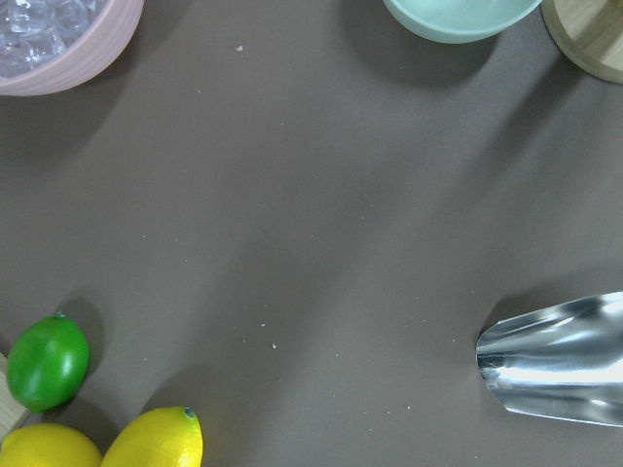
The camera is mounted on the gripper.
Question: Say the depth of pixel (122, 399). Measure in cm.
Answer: 37.4cm

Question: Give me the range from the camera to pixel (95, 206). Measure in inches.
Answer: 14.9in

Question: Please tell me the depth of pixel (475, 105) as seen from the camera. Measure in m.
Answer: 0.366m

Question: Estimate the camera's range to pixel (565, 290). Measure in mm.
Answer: 359mm

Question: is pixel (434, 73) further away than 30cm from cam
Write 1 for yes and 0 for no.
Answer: 1

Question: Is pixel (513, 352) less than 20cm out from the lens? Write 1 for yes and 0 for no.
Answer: 0

